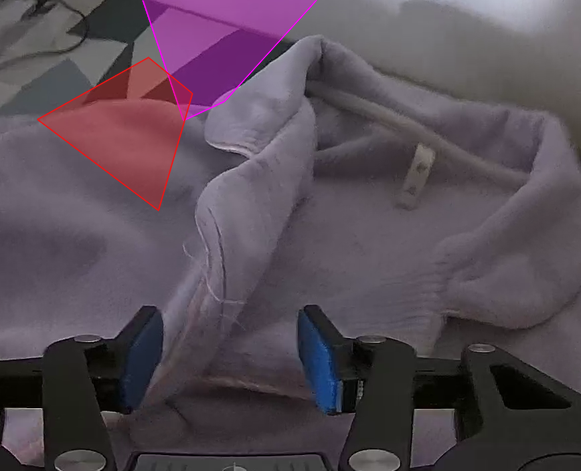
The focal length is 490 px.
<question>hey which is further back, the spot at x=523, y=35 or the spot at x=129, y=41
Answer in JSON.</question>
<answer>{"answer": "spot at x=129, y=41"}</answer>
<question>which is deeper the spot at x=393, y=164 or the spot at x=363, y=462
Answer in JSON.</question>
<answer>{"answer": "spot at x=393, y=164"}</answer>
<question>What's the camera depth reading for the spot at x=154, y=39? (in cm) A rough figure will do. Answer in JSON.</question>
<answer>{"answer_cm": 36}</answer>
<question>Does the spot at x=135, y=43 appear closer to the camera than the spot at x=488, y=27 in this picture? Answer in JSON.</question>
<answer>{"answer": false}</answer>
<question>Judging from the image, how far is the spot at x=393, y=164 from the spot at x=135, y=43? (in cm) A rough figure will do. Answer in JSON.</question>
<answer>{"answer_cm": 24}</answer>
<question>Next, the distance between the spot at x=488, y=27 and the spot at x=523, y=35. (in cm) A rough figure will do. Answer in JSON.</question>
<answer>{"answer_cm": 2}</answer>
